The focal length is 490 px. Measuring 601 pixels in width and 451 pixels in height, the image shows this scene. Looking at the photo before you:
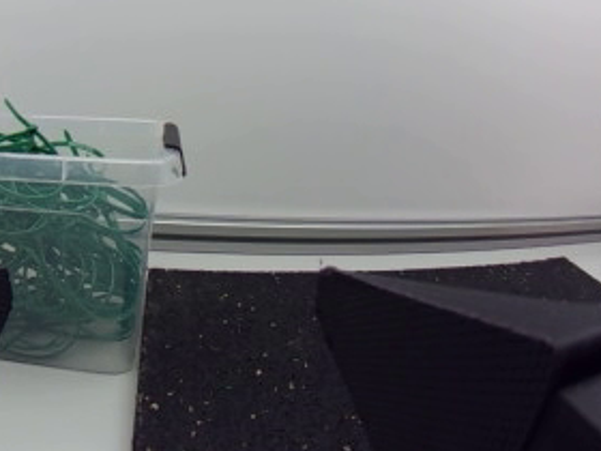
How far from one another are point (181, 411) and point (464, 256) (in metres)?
0.51

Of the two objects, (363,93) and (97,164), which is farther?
(363,93)

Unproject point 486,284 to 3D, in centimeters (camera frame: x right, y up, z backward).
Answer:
(23.3, -7.7, -57.2)

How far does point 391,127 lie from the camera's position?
0.67 m

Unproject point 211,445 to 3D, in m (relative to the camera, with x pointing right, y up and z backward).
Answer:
(-0.048, -0.141, -0.285)

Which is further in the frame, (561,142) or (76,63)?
(561,142)

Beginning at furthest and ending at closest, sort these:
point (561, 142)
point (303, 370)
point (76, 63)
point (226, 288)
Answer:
point (561, 142) > point (76, 63) > point (226, 288) > point (303, 370)

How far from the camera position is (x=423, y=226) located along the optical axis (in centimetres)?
69.6

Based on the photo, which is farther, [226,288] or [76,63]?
[76,63]

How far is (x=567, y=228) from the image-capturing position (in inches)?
30.97

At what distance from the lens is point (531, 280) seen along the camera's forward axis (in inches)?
23.60

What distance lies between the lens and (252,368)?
14.68 inches

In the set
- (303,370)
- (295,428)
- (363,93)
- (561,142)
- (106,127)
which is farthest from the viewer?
(561,142)

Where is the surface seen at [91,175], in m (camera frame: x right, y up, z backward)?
(-0.124, 0.029, -0.269)

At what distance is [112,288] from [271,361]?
142mm

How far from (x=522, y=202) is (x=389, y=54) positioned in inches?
14.23

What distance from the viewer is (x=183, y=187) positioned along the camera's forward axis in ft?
2.04

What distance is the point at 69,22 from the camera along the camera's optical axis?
0.51 meters

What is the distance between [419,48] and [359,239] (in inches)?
10.89

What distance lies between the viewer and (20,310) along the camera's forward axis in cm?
30.7

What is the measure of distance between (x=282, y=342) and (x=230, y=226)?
234 mm

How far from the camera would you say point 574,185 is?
0.81 meters

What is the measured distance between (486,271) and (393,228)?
0.480 ft
